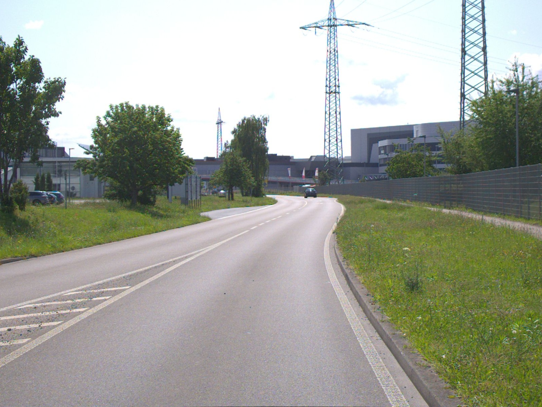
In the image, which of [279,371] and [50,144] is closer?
[279,371]

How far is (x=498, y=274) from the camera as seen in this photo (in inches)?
685

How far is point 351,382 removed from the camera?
30.2 feet

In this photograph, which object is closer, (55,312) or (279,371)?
(279,371)

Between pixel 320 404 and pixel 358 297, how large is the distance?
8.04 metres

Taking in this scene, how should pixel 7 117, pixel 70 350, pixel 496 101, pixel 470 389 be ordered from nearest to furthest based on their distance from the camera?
1. pixel 470 389
2. pixel 70 350
3. pixel 7 117
4. pixel 496 101

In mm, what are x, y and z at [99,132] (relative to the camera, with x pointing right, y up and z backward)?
(-9769, 3985, -65925)

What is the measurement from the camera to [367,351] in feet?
35.9

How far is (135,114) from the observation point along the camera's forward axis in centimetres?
6749

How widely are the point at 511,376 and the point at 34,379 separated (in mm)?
3799

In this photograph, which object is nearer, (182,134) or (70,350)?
(70,350)

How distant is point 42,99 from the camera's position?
41.3m

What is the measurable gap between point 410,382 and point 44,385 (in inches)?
113

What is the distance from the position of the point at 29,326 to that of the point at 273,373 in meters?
4.47

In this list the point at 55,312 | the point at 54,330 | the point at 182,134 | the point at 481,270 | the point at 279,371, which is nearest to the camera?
the point at 279,371

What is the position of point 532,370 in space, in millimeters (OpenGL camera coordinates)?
(1942, -1230, -8638)

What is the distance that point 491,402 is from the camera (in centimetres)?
754

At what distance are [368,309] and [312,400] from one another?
6.18 meters

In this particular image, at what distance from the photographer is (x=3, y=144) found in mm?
39910

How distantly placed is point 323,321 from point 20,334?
3411mm

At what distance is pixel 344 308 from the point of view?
1485cm

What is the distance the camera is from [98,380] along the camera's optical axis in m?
9.33

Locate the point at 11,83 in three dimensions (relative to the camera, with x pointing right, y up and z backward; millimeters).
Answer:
(-9139, 4191, -40926)
